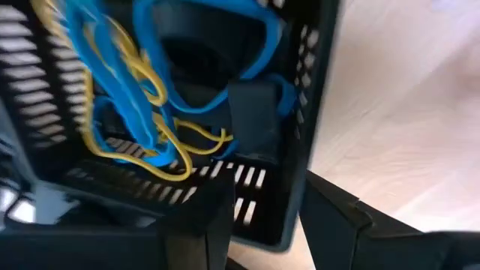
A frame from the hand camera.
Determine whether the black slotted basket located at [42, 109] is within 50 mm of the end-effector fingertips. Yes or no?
No
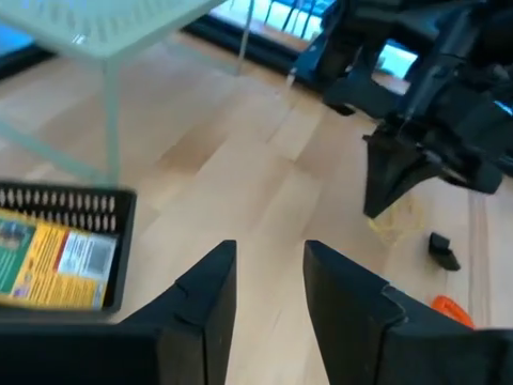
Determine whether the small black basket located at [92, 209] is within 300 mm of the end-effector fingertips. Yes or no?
Yes
